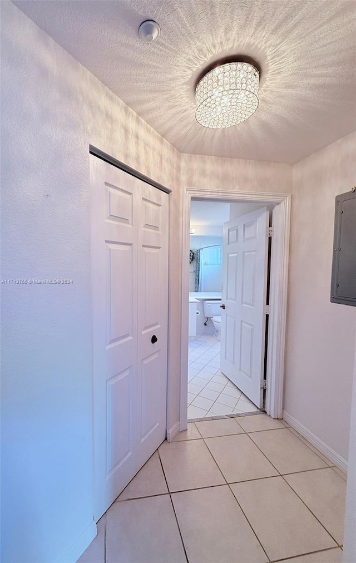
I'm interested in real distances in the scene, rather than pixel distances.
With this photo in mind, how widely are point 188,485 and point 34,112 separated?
216 cm

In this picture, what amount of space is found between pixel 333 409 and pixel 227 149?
7.00ft

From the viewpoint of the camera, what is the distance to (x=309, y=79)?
1.18m

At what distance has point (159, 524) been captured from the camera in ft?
4.27

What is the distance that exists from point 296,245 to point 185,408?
1.74 meters

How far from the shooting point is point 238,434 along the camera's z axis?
6.77 ft

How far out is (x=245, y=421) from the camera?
223 centimetres

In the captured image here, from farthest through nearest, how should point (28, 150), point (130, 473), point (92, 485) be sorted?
point (130, 473)
point (92, 485)
point (28, 150)

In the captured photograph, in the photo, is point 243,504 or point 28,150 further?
point 243,504

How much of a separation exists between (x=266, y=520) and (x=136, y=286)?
5.02 feet

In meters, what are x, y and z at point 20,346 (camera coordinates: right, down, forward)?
(-0.59, 0.24, 0.89)

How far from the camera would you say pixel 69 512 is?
1.09m

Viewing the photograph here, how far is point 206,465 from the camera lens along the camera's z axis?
172 centimetres

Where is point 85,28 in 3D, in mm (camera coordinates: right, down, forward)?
(-361, -991, 935)

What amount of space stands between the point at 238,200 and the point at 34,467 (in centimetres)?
216

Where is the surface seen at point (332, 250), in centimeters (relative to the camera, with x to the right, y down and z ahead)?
(114, -23, 175)

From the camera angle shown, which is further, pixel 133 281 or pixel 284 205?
pixel 284 205

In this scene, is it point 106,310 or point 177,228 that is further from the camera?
point 177,228

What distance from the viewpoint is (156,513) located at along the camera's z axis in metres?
1.36

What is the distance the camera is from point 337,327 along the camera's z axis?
173 cm

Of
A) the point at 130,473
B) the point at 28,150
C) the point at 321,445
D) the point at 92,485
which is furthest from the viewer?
the point at 321,445

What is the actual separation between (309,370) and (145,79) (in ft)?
7.53

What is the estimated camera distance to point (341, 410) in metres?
1.69
